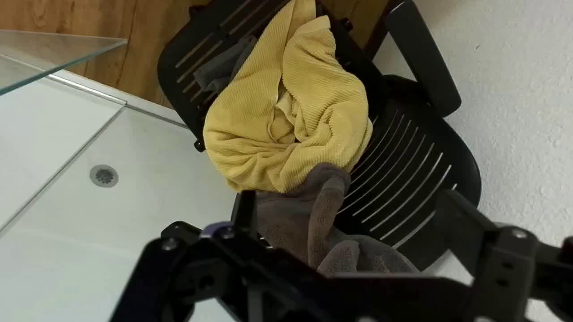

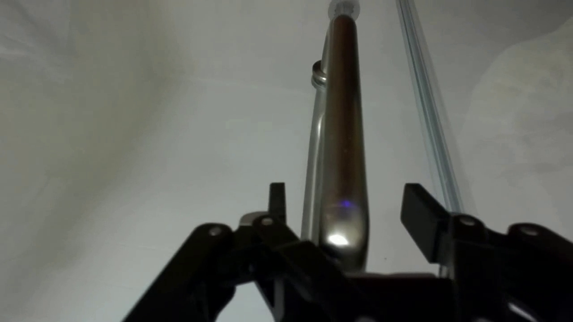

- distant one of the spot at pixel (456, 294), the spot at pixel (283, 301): the spot at pixel (283, 301)
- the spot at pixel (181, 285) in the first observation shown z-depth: 0.10 m
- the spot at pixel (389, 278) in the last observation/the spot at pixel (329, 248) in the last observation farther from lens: the spot at pixel (329, 248) in the last observation
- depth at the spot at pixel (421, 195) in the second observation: 0.15 m
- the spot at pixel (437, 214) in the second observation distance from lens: 0.13 m
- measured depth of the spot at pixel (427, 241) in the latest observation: 0.14 m
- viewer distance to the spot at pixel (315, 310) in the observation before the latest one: 0.07 m
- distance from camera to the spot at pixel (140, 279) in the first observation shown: 0.09 m
